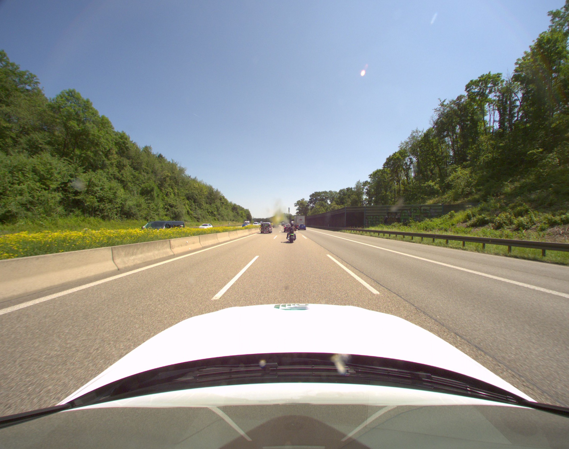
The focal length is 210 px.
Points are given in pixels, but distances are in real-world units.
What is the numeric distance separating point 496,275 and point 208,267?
8.84m

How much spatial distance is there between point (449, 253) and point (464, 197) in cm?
2986

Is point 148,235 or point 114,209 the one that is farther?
point 114,209

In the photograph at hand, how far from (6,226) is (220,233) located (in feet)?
77.3

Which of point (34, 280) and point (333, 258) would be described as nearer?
point (34, 280)

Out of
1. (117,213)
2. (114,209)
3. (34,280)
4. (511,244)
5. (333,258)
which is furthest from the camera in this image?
(117,213)

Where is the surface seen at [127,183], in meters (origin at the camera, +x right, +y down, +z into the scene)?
(-38.01, -9.29, 50.23)

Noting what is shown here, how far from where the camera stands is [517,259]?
28.0 feet

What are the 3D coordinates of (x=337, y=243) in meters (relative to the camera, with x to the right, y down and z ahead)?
(3.84, 1.53, 16.69)

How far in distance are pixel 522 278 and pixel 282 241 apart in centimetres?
1499

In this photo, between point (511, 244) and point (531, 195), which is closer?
point (511, 244)

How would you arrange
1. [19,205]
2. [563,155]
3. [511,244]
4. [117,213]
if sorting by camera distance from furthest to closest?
[117,213], [563,155], [19,205], [511,244]

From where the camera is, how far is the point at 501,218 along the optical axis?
20.4m

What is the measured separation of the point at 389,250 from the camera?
1169 centimetres

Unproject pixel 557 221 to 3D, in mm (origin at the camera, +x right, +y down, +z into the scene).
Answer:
(21347, -105, 16862)

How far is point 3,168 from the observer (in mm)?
25448

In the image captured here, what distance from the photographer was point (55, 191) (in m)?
31.6

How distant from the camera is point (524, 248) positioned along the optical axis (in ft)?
32.5

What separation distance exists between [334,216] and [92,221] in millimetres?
45904

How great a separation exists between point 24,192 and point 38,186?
2670 mm

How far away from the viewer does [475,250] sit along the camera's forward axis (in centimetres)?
1137

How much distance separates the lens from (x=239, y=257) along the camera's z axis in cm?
975

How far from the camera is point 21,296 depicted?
457 cm
